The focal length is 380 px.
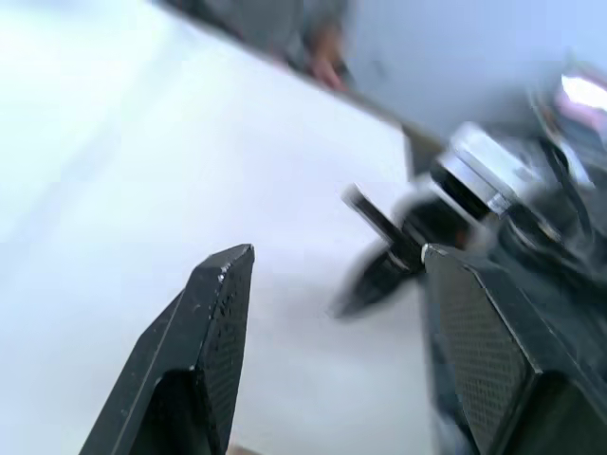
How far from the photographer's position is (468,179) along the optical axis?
233mm

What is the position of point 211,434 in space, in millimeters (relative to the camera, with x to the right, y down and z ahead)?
(-16, 36, 64)

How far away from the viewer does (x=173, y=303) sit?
6.7 cm

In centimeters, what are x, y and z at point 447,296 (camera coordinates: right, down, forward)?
(3.4, 1.7, 8.8)

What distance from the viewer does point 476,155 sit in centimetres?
22.8

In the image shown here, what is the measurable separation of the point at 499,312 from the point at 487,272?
0.011 metres

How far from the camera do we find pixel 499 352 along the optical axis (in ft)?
0.210

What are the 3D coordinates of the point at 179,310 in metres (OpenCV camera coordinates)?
(-0.022, 0.015, 0.065)

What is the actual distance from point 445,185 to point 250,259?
0.608ft

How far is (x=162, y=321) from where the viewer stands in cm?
6.4

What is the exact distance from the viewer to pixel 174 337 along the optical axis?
6.1cm

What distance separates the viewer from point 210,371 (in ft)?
0.201

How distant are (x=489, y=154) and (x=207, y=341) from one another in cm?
21.8

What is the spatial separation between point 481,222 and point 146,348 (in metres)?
0.229

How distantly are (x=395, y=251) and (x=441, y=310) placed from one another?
159 mm

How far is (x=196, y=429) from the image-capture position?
0.201 ft

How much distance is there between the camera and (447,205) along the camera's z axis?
24.1 cm

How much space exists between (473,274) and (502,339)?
14mm
